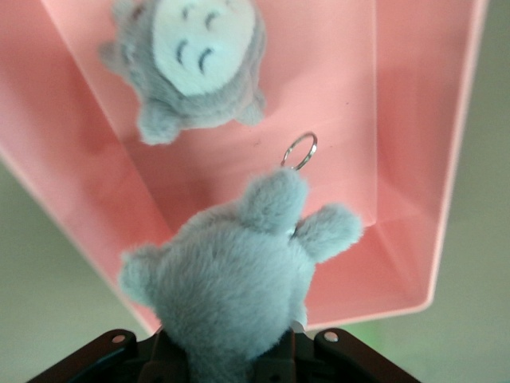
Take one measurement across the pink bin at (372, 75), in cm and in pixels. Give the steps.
Actual size ≈ 24.9 cm
Edge pixels: (8, 164), (455, 164)
Apparent size = 455 − 8 = 447 px
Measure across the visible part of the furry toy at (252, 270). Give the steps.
Actual size ≈ 6.3 cm
Edge pixels: (207, 210), (295, 326)
Apparent size = √((295 − 207)² + (326 − 210)²) = 146 px
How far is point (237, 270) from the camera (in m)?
0.110
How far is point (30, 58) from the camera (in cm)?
18.6
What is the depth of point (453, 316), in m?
0.459
